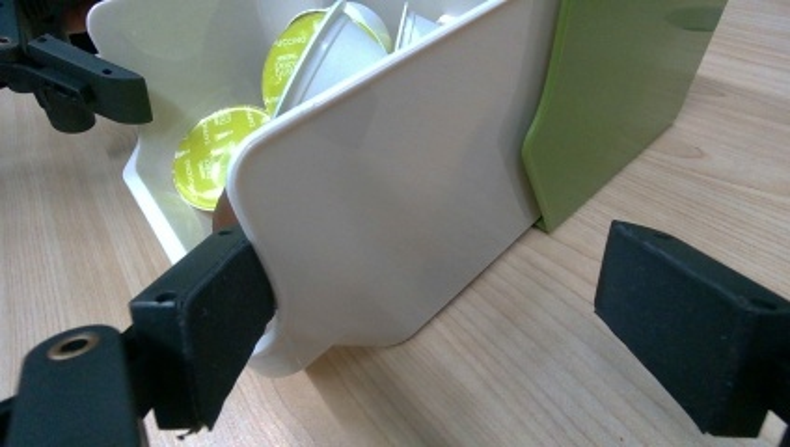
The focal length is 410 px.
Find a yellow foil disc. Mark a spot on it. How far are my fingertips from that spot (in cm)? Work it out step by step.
Where the fingertips would meet: at (426, 246), depth ~ 11.2 cm
Yellow foil disc: at (209, 144), depth ~ 17.9 cm
Ahead = object depth - fingertip depth = 17.9 - 11.2 = 6.7 cm
Right of the fingertips ~ -9.1 cm
Down from the fingertips ~ -4.1 cm
Total distance = sqrt(ahead**2 + right**2 + down**2) = sqrt(6.7**2 + (-9.1)**2 + (-4.1)**2) = 12.0 cm
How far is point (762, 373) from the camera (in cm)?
6.3
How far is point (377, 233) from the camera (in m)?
0.100
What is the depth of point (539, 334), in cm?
15.7
